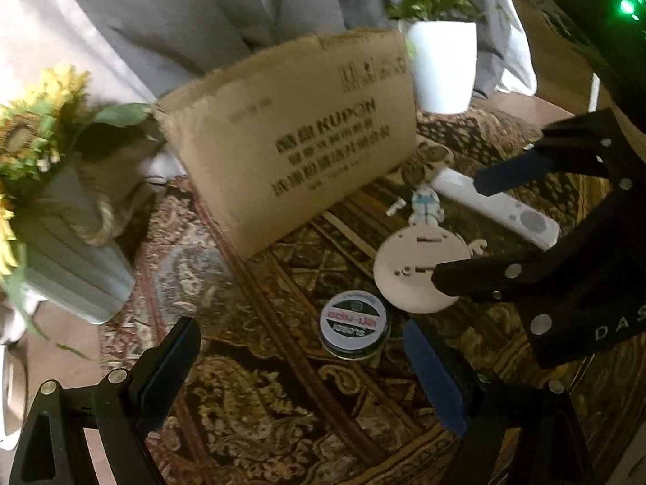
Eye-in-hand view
What's the actual width across the round balm tin at x=353, y=321?
(a) 8.1 cm
(b) 4.5 cm
(c) 14.6 cm
(d) 26.5 cm
(b) 4.5 cm
What's the straight distance from the round balm tin at x=353, y=321 over to the white potted plant at x=438, y=25?
(a) 64.8 cm
(b) 37.0 cm
(b) 37.0 cm
Need depth of the white planter at x=443, y=48 from the camera.
(a) 26.9 cm
(b) 15.1 cm
(c) 8.5 cm
(a) 26.9 cm
Tell which is farther away: the white potted plant at x=438, y=25 or the cardboard box at x=276, y=136.
(a) the white potted plant
(b) the cardboard box
(a) the white potted plant
